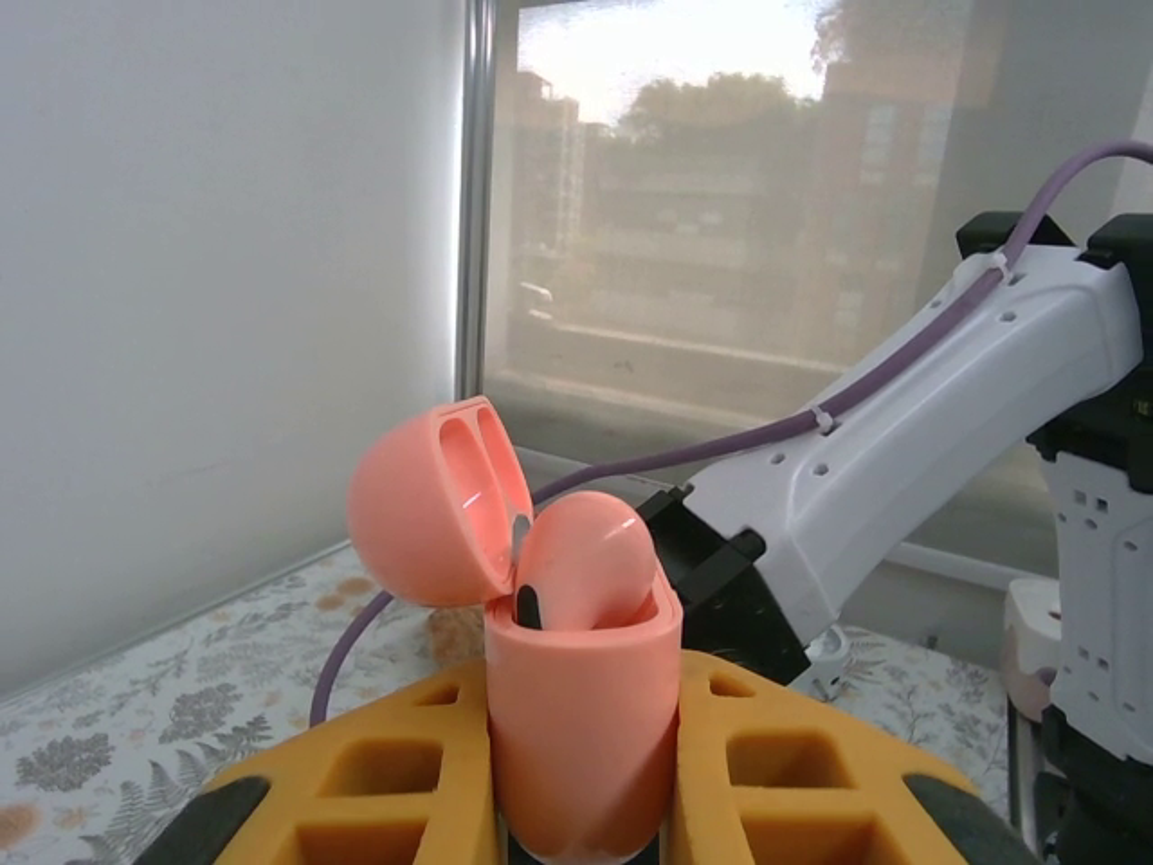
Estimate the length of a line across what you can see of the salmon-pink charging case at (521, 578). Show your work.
True size: about 5.2 cm
Endpoints: (430, 411), (658, 828)
Apparent size = sqrt((658 - 430)^2 + (828 - 411)^2) = 475 px
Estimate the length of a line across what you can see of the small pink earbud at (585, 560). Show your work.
True size: about 1.5 cm
Endpoints: (517, 560), (656, 560)
Apparent size = 656 - 517 = 139 px
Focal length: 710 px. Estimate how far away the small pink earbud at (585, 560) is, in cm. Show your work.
Depth = focal length * true size / apparent size = 710 * 1.5 / 139 = 7.7 cm
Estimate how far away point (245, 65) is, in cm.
69.0
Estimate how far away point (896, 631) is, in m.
0.860
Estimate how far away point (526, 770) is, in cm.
7.3
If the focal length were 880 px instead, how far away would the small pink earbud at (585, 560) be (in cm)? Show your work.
Depth = focal length * true size / apparent size = 880 * 1.5 / 139 = 9.5 cm
